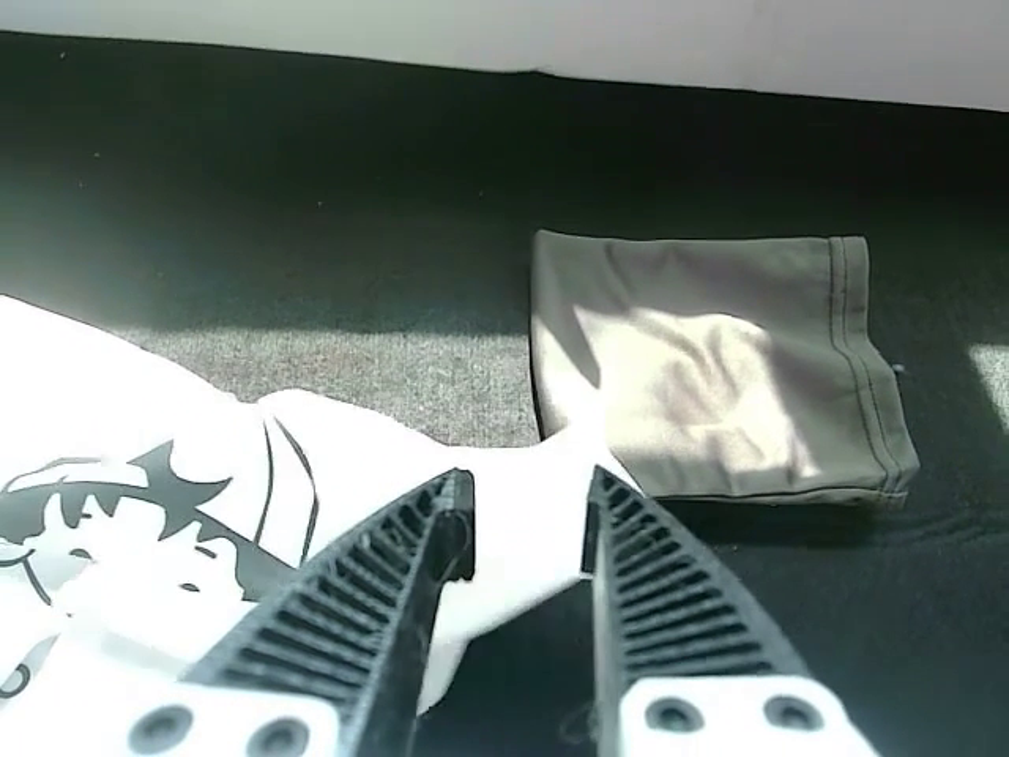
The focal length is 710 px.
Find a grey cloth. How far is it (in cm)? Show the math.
Position in the image: (737, 382)
Edge pixels: (534, 365), (893, 371)
Apparent size = √((893 − 534)² + (371 − 365)²) = 359 px
True size ≈ 17.1 cm
Depth = focal length × true size / apparent size = 710 × 17.1 / 359 = 33.8 cm
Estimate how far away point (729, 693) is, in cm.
8.0
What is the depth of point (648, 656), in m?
0.089
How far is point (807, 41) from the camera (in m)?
0.434
